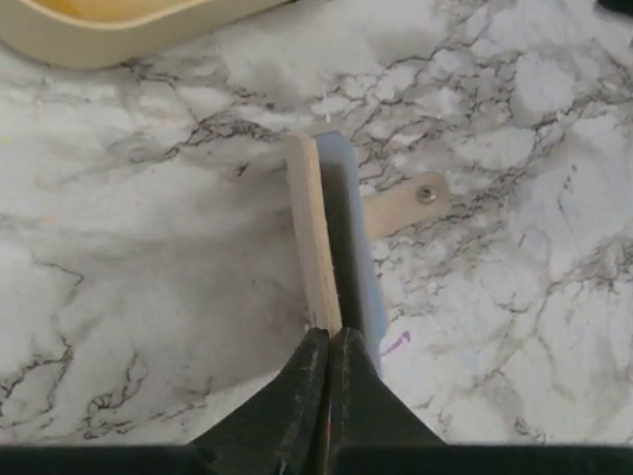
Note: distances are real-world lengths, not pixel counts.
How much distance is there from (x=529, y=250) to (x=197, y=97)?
8.72 inches

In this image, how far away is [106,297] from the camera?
0.772ft

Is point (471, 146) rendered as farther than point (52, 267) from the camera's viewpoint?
Yes

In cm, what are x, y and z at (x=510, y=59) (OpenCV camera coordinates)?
(12.8, -11.8, 39.3)

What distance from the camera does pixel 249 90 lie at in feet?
0.936

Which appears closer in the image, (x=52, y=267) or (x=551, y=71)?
(x=52, y=267)

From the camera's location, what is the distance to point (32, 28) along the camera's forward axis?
0.691ft

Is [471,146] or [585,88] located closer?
[471,146]

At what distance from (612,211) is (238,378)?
0.313 meters

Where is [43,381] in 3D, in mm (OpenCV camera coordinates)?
(-97, 51, 219)

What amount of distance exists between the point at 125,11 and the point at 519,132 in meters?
0.249

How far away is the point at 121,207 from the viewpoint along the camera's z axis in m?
0.245

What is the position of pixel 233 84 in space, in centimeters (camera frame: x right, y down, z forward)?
(-3.7, -7.0, 28.2)

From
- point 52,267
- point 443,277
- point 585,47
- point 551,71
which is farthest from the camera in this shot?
point 585,47

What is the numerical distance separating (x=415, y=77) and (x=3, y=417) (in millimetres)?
261

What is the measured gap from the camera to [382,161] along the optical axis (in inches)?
12.57

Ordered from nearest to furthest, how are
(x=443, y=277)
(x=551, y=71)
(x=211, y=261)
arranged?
(x=211, y=261), (x=443, y=277), (x=551, y=71)

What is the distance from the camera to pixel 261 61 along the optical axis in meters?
0.292

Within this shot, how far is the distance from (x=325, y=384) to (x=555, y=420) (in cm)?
29.9

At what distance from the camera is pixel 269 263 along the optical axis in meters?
0.274

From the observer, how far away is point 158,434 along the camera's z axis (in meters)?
0.236

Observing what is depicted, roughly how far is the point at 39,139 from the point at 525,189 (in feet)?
0.910

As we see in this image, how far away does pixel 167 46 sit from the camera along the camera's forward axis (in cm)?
26.8
